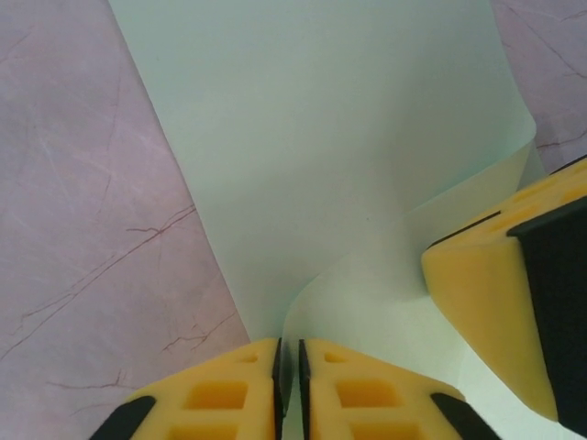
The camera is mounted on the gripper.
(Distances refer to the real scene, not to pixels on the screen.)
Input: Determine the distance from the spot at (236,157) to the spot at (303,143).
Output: 1.8 centimetres
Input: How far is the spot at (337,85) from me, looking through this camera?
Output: 9.4 centimetres
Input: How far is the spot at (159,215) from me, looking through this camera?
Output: 8.9 centimetres
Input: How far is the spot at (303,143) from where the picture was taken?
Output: 9.3 centimetres
